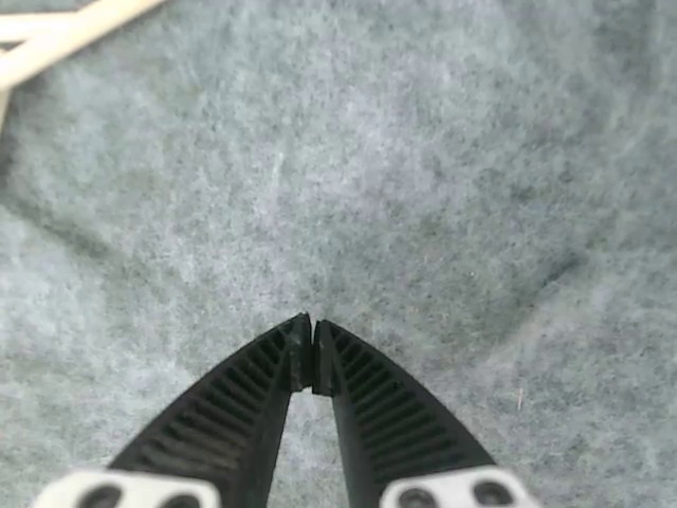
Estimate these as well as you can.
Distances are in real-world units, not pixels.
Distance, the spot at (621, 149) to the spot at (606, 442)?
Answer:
8.5 centimeters
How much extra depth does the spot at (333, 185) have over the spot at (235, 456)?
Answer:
4.1 centimeters
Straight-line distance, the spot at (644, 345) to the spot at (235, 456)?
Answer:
11.4 centimeters
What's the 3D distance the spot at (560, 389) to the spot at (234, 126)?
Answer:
11.5 centimeters
